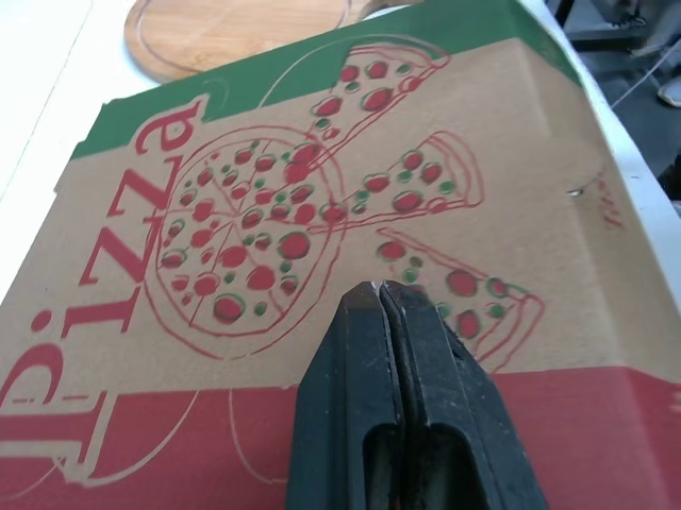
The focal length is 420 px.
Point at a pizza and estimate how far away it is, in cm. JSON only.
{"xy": [493, 313], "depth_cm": 9.7}
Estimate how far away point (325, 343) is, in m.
0.07
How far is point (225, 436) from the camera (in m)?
0.10
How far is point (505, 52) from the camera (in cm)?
13.5
